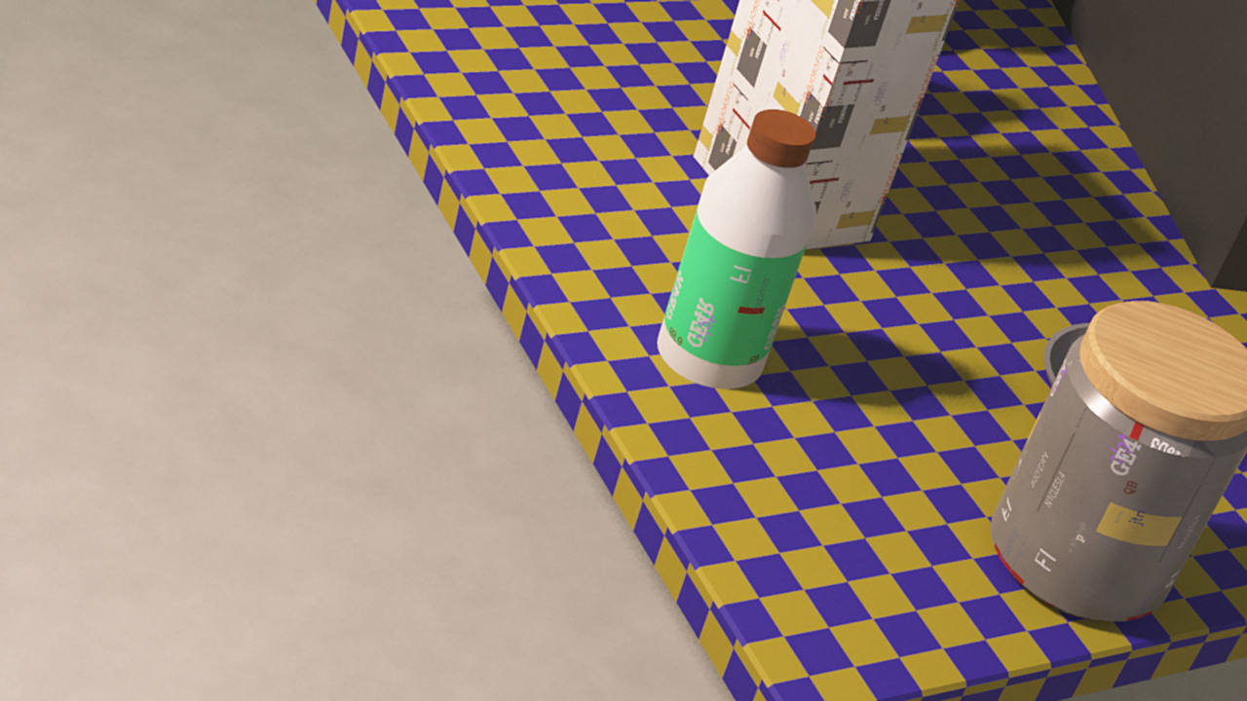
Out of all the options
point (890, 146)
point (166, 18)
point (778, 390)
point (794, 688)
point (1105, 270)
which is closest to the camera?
point (794, 688)

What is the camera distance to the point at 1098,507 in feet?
3.021

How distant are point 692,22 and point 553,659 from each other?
1.978ft

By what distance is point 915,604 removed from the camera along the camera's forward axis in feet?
3.103

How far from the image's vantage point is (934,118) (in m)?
1.299

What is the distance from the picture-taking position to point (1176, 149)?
127.3 centimetres

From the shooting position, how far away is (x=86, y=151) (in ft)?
6.869

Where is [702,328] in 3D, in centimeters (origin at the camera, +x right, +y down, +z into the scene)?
(3.9, -1.1, 101.7)

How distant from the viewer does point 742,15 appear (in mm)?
1136

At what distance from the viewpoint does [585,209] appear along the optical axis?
1.132m

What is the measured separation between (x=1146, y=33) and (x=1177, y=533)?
19.55 inches

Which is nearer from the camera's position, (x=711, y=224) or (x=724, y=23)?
(x=711, y=224)

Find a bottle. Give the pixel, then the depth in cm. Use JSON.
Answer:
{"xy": [741, 256], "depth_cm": 98.7}

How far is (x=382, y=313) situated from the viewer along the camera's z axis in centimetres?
200.0

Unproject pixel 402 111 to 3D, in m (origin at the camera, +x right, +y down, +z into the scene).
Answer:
(-0.125, -0.136, 1.183)

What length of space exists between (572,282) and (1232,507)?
1.167ft

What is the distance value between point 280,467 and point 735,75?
30.92 inches

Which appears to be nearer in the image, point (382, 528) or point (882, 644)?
point (882, 644)
